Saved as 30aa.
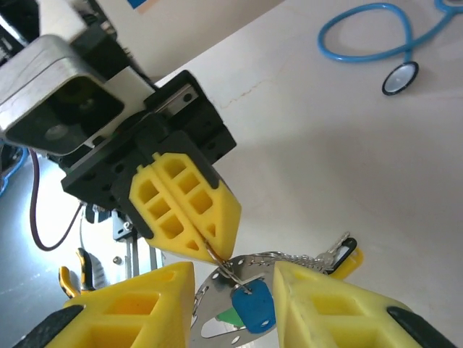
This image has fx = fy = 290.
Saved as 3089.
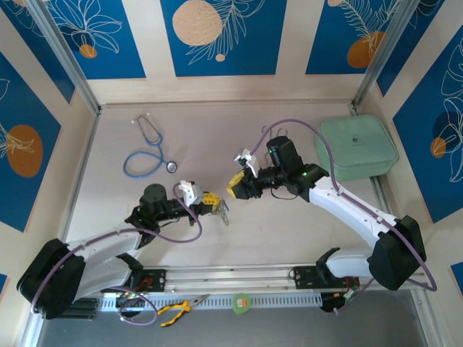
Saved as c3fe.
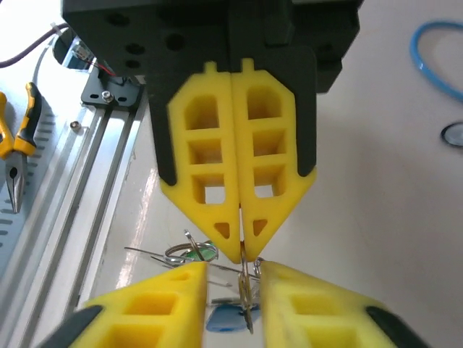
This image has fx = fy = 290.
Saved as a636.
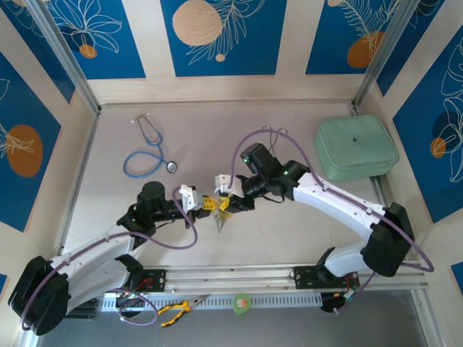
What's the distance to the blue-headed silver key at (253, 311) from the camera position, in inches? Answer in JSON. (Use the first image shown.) {"estimate_in": 6.0}
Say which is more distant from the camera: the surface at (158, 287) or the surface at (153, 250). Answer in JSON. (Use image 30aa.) {"estimate": "surface at (153, 250)"}
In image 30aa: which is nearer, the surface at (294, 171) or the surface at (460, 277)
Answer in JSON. {"estimate": "surface at (460, 277)"}
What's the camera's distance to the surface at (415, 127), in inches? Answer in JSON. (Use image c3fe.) {"estimate_in": 13.2}
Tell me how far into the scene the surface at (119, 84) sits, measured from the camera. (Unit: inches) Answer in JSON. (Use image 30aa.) {"estimate_in": 5.4}
